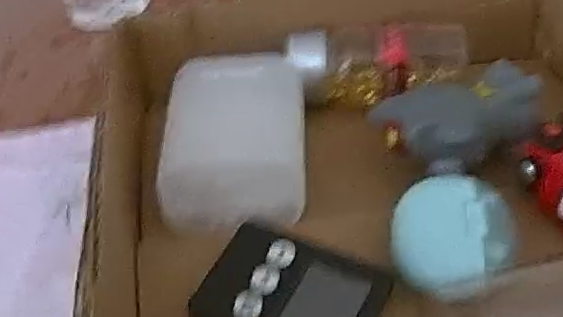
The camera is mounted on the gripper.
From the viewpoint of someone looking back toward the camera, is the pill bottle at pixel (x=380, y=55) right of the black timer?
no
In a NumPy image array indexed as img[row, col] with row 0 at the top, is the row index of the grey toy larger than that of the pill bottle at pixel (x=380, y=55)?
yes
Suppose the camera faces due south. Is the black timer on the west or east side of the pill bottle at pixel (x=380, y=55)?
east
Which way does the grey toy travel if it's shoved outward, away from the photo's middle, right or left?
right
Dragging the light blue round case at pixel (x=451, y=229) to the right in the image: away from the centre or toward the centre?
away from the centre
